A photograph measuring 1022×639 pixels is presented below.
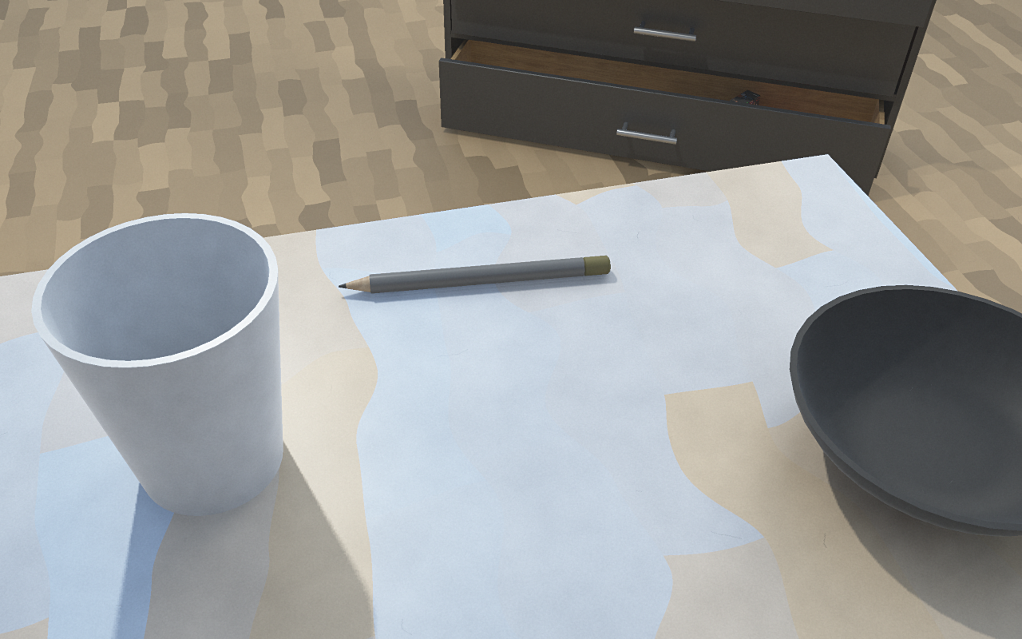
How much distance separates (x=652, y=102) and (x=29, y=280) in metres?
1.269

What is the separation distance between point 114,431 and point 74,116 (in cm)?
166.1

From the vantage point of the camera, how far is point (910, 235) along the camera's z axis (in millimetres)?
1552

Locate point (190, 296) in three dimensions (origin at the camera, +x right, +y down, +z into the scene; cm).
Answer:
(-13.1, -0.9, 38.1)

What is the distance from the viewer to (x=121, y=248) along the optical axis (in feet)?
1.176

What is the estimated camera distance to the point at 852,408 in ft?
1.380

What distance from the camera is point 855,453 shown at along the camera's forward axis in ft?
1.315

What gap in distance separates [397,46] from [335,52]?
0.433 feet

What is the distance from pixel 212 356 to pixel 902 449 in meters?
0.288

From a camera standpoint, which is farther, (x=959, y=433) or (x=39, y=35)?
(x=39, y=35)

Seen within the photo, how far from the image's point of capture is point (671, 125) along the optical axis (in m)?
1.618

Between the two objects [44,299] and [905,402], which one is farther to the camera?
[905,402]

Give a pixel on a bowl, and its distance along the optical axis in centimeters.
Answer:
[919,402], 42.4 centimeters

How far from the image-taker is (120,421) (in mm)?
328

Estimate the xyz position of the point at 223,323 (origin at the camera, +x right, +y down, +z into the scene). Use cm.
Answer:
(-11.9, 0.1, 38.8)

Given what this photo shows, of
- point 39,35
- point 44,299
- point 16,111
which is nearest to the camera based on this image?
point 44,299

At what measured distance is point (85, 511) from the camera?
37.8 cm

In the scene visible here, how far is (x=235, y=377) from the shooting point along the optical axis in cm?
32.7
